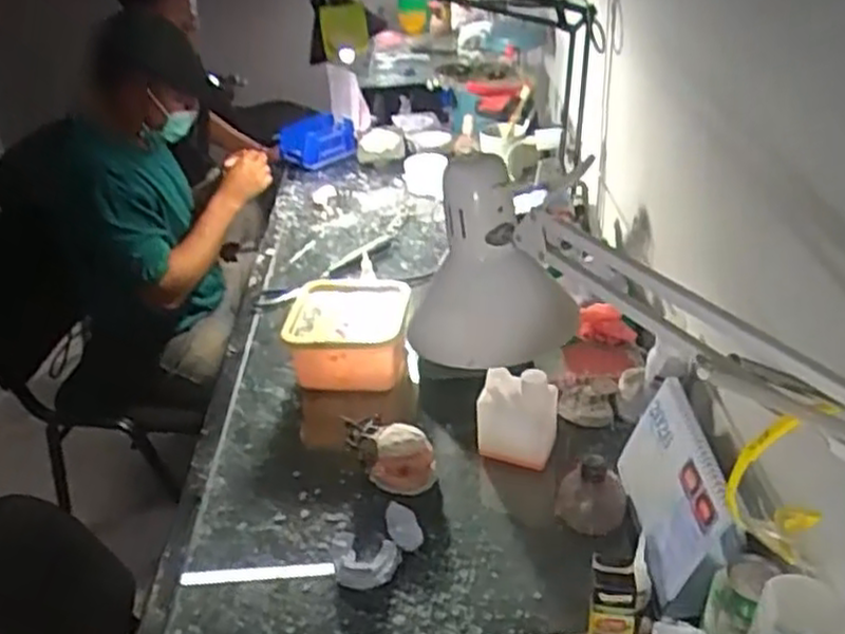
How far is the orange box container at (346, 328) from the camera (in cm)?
119.0
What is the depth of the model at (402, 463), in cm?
98.0
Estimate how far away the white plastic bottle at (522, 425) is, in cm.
99.4
